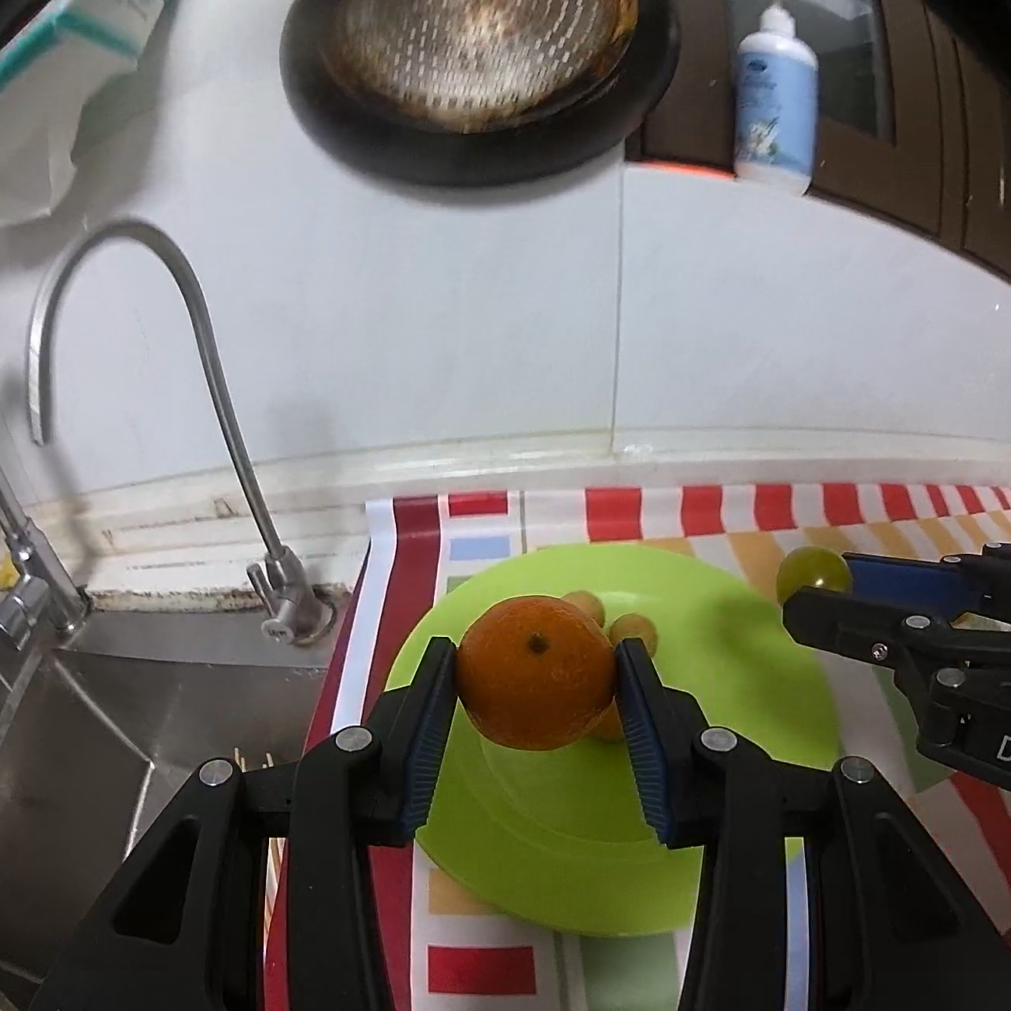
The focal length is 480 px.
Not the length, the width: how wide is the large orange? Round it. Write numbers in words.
Four centimetres.

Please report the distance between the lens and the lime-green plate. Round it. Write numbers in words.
Seventeen centimetres.

